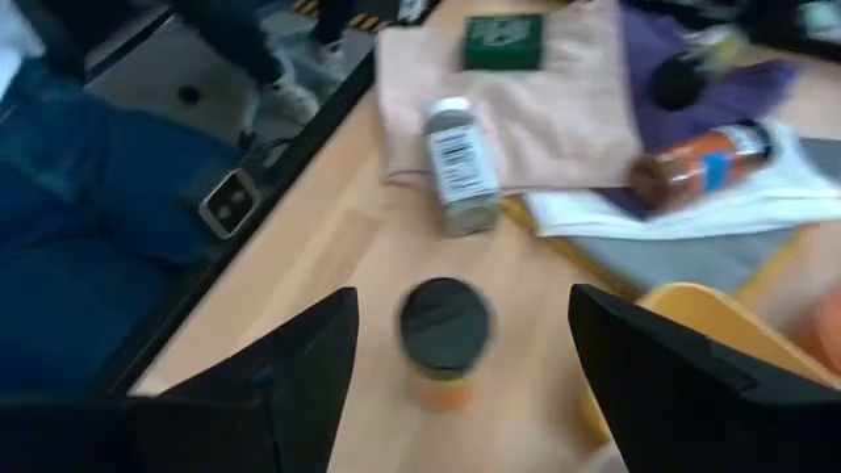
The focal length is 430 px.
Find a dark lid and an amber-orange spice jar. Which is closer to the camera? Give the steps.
Dark lid: at (444, 315), depth ≈ 19.5 cm
Amber-orange spice jar: at (676, 175), depth ≈ 30.8 cm
Comparison: 19.5 < 30.8
Closer: dark lid
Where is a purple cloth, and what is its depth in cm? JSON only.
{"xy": [743, 97], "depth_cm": 38.0}
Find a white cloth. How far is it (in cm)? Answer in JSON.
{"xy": [786, 197], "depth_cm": 32.2}
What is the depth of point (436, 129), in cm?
34.5
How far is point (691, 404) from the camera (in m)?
0.065
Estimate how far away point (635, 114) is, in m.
0.380
